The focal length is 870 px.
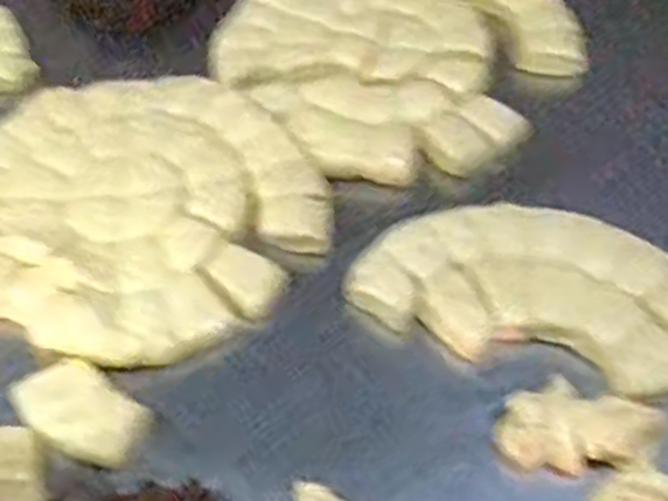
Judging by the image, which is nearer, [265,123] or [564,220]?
[564,220]

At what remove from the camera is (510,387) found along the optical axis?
674 millimetres

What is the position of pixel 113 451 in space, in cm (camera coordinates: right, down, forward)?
(-15.8, 14.4, 61.2)

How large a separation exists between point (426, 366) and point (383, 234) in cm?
13.1

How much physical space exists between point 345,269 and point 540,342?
0.17 meters

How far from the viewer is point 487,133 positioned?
0.82m

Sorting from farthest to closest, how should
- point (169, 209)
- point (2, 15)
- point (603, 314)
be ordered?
point (2, 15) → point (169, 209) → point (603, 314)

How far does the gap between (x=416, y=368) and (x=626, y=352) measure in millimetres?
156

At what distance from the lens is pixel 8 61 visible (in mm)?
897

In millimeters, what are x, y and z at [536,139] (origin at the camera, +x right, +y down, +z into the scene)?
(178, -98, 788)

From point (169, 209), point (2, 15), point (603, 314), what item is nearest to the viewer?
point (603, 314)

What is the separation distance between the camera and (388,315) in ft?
2.27

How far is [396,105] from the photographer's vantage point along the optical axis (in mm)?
848

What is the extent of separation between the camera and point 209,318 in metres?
0.69

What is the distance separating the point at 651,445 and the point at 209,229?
38.2 cm

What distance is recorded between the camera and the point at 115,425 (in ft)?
2.04

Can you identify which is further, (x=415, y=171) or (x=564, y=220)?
(x=415, y=171)

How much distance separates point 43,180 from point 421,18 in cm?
42.5

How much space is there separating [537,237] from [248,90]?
32.0 centimetres

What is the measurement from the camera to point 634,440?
615mm

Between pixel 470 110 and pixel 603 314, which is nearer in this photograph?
pixel 603 314

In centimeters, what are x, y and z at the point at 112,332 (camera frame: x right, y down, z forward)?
(-17.6, 6.5, 67.7)

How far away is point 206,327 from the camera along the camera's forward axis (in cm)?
69.0
